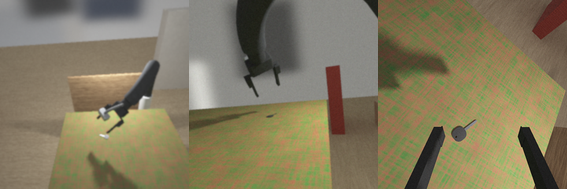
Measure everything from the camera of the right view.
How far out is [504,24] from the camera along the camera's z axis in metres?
1.381

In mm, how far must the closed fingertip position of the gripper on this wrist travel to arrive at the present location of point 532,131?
216

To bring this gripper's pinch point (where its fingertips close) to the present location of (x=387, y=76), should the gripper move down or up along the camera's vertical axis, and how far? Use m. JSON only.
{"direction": "up", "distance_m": 0.079}

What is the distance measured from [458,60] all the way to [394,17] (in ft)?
0.504

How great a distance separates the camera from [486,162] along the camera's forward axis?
23.1 cm

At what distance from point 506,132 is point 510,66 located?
0.585 feet

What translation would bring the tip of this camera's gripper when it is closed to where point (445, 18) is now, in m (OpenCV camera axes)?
(-0.077, -0.232, 0.138)

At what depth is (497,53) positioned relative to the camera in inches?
11.36

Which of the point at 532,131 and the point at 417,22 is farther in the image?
the point at 532,131

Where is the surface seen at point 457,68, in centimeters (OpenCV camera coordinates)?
(-3.3, -6.1, 25.2)

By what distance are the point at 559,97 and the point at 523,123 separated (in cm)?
16.4

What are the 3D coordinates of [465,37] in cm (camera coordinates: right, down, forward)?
(-1.6, -14.4, 27.2)

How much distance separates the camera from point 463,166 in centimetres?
21.8

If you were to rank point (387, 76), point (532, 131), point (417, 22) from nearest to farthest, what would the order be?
point (387, 76), point (417, 22), point (532, 131)

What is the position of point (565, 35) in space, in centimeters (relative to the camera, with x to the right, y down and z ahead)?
(160.9, -101.9, 170.4)

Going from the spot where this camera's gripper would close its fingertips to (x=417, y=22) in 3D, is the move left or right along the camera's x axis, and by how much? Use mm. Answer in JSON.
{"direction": "left", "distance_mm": 133}

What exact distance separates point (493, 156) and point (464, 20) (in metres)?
0.343

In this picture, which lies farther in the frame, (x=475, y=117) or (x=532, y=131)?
(x=532, y=131)

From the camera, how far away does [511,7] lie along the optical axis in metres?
1.468

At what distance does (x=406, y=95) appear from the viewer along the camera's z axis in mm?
216

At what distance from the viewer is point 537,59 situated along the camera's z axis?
142.7 cm

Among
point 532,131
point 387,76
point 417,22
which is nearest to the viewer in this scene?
point 387,76

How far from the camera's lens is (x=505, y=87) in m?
0.276

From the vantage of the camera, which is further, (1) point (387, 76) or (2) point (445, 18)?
(2) point (445, 18)

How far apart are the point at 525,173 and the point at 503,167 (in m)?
0.063

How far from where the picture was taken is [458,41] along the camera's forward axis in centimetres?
26.5

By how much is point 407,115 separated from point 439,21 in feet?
0.738
